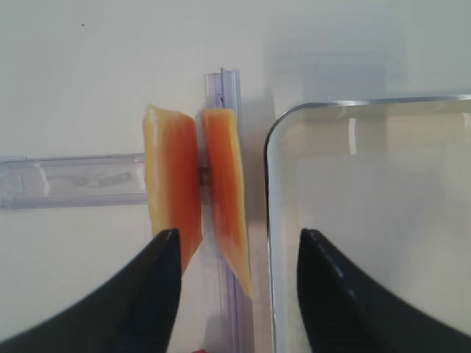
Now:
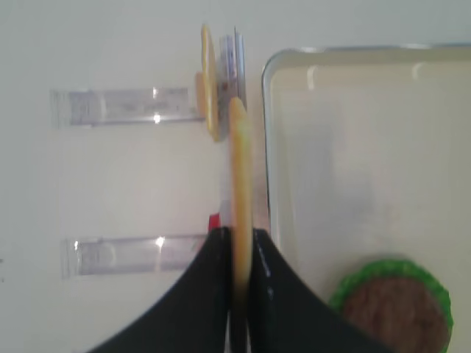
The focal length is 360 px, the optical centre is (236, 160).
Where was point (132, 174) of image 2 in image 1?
[87, 273]
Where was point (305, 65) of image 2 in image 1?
[336, 121]
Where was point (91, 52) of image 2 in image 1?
[21, 103]
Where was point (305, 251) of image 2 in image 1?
out of view
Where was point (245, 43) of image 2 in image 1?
[244, 87]
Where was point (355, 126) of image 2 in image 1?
[410, 214]
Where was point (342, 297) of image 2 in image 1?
out of view
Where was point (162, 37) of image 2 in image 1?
[120, 79]
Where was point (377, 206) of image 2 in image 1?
hidden
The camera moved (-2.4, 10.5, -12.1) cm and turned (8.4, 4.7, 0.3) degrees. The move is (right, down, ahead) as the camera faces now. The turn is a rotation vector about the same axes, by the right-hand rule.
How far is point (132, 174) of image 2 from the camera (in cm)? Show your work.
In image 1: (87, 273)
Lens distortion: small
Corrected for the turn = (87, 273) rotated by (-8.4, -4.7, -0.3) degrees = (41, 341)
Shift in y = 341 - 174 = 167 px
Pixels from centre = 341 - 160 = 181 px
Depth = (focal length · move down - pixels from centre · move ahead) / shift = (360 · 10.5 - 181 · (-12.1)) / 167 = (3780 - (-2190.1)) / 167 = 5970.1 / 167 = 35.7 cm
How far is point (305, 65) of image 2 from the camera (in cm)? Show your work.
In image 1: (336, 121)
Lens distortion: small
Corrected for the turn = (336, 121) rotated by (-8.4, -4.7, -0.3) degrees = (304, 174)
Shift in y = 174 - 65 = 109 px
Pixels from centre = 174 - 160 = 14 px
Depth = (focal length · move down - pixels from centre · move ahead) / shift = (360 · 10.5 - 14 · (-12.1)) / 109 = (3780 - (-169.4)) / 109 = 3949.4 / 109 = 36.2 cm
